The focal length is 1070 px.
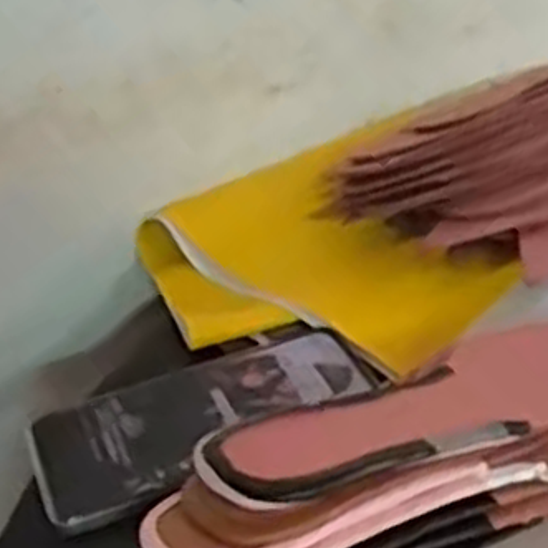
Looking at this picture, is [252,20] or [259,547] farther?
[252,20]

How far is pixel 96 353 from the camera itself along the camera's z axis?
0.674 meters

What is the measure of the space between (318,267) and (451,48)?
210mm

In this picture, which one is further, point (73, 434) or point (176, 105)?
point (176, 105)

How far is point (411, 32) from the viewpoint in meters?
0.694

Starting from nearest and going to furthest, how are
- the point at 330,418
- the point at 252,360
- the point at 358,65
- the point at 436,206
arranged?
the point at 330,418 < the point at 252,360 < the point at 436,206 < the point at 358,65

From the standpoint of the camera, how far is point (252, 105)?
65.7cm

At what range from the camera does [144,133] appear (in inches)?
24.90

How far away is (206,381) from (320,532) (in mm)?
160

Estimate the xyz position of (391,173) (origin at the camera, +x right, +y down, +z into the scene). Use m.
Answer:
(0.065, -0.056, 0.589)

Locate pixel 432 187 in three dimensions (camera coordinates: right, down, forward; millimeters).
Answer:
(89, -48, 599)

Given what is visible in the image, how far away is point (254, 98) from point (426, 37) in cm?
13.1

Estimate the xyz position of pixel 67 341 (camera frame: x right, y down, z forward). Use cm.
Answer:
(-12.9, 4.2, 66.7)

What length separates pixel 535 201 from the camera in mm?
596

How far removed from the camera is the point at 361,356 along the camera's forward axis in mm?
554

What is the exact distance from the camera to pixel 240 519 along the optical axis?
1.279ft

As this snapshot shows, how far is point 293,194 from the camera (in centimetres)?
64.3

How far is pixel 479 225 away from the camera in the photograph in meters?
0.587

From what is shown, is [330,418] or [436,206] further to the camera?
[436,206]

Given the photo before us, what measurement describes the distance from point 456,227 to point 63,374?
0.261 meters

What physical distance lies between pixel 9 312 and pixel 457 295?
0.871 feet

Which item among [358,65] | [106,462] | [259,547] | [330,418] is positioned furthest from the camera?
[358,65]
